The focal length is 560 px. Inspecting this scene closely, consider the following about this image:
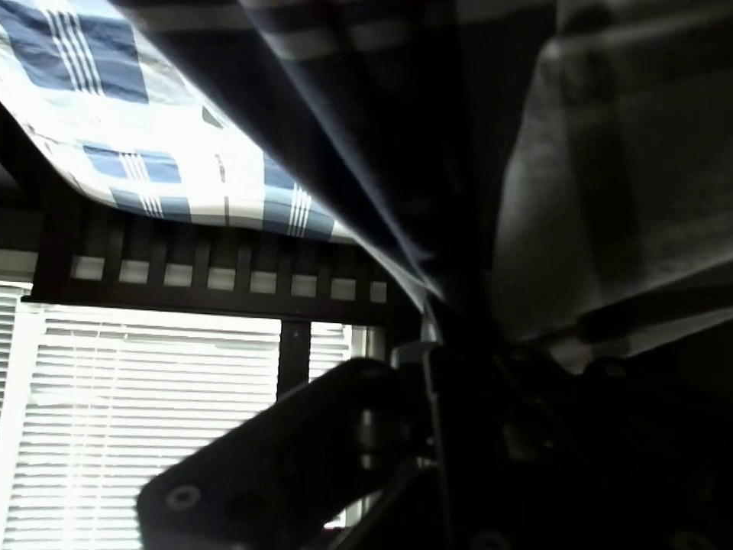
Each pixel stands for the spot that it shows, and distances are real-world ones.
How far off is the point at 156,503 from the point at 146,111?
0.920 meters

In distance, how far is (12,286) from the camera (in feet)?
4.122

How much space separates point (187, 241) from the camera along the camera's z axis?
4.610 feet

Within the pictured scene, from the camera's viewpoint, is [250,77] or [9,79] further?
[9,79]

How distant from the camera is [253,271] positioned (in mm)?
1448

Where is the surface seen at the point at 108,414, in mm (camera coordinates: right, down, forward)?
(-601, 325, 1285)

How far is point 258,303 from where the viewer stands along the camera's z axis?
1.436 meters

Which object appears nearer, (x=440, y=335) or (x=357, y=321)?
(x=440, y=335)

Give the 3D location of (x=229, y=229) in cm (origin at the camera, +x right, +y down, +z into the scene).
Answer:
(-35.8, -11.8, 145.0)

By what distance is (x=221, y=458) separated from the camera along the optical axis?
3.67 inches

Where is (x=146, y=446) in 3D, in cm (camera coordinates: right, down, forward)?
(-51.6, 40.3, 129.7)

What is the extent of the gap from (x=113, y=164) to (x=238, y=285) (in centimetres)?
45.2

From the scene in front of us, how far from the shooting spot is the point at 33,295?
125.2cm

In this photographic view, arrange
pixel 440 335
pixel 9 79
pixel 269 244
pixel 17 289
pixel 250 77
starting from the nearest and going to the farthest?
1. pixel 250 77
2. pixel 440 335
3. pixel 9 79
4. pixel 17 289
5. pixel 269 244

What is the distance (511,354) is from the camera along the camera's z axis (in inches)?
5.15

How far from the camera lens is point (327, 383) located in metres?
0.116

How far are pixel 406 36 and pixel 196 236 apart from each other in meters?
1.371

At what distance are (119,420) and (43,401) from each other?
6.71 inches

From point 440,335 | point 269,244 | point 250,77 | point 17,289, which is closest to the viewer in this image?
point 250,77

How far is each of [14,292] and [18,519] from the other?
1.626 ft

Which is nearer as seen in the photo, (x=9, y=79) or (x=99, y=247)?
(x=9, y=79)

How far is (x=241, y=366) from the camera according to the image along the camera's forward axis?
1.404 m

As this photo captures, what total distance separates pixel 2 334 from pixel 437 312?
1.356 meters
